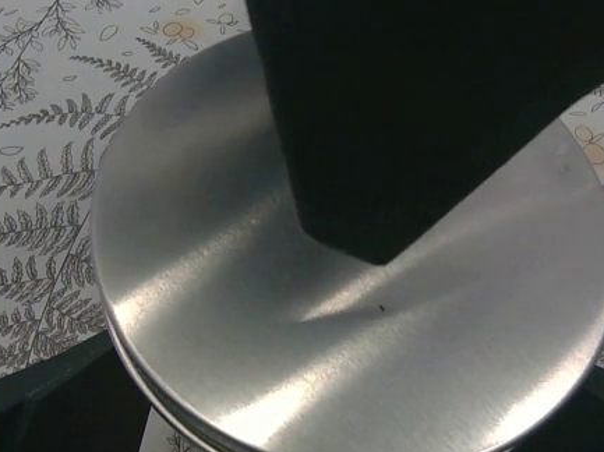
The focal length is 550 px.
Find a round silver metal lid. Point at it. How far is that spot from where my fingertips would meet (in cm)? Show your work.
Where the fingertips would meet: pixel (321, 328), depth ≈ 14.9 cm
Round silver metal lid: pixel (332, 374), depth ≈ 7.2 cm
Forward = object depth - fingertip depth = 7.2 - 14.9 = -7.7 cm
Right of the fingertips ≈ 0.2 cm
Down from the fingertips ≈ -0.3 cm
Straight-line distance = √(forward² + right² + down²) = √((-7.7)² + 0.2² + (-0.3)²) = 7.7 cm
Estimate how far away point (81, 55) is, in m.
0.226
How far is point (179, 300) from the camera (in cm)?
7.5
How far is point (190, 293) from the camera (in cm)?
7.6
